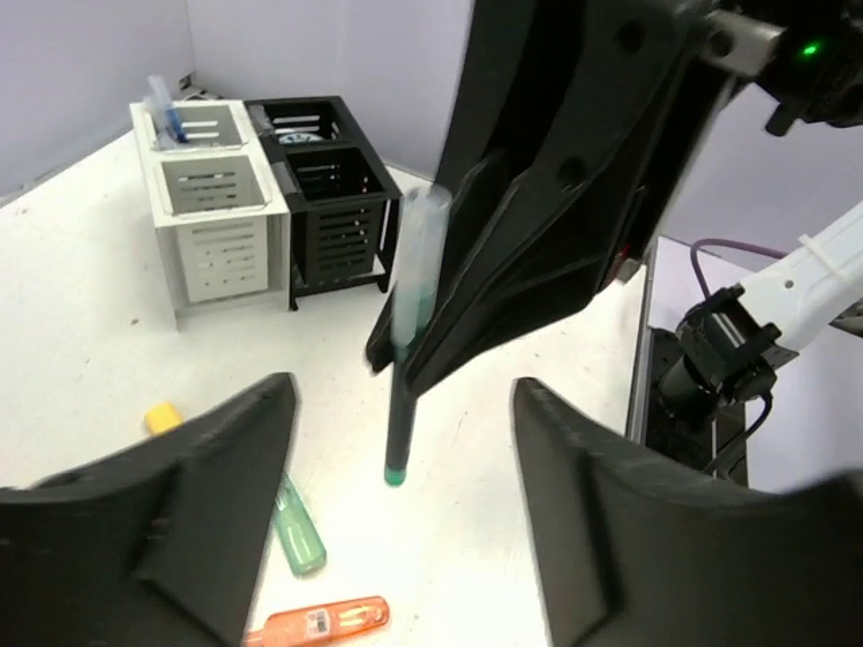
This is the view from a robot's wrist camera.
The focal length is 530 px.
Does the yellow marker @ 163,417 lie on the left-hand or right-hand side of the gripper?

left

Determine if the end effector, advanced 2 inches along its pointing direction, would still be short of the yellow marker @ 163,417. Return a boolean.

true

